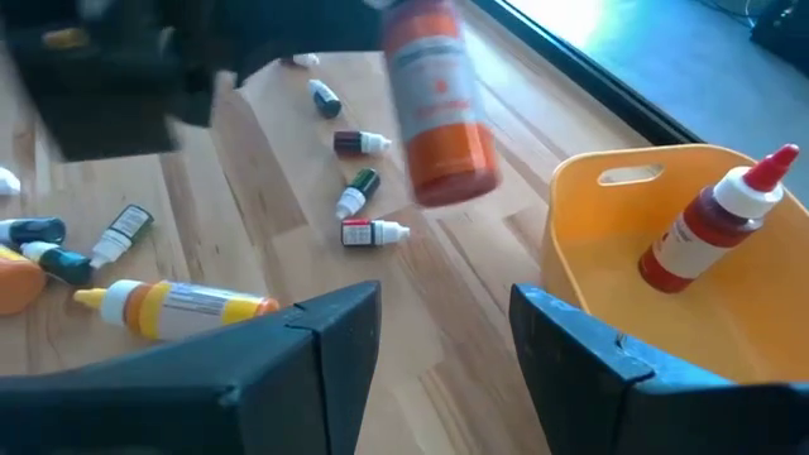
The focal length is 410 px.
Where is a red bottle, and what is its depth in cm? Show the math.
Position in the image: (721, 219)
Opposite edges: (703, 191), (742, 240)
Size in pixels = sqrt((742 - 703)^2 + (240 - 191)^2) = 63 px
Physical size: about 3.5 cm
Depth = focal length * physical size / size in pixels = 410 * 3.5 / 63 = 22.8 cm
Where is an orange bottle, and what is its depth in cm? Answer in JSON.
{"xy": [434, 43], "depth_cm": 15.6}
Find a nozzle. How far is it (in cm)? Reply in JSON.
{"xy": [765, 175], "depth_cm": 21.5}
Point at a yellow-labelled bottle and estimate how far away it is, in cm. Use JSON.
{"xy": [167, 310], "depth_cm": 22.9}
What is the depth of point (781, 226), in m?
0.25
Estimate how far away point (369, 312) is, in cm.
9.1
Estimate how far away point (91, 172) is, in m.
0.33
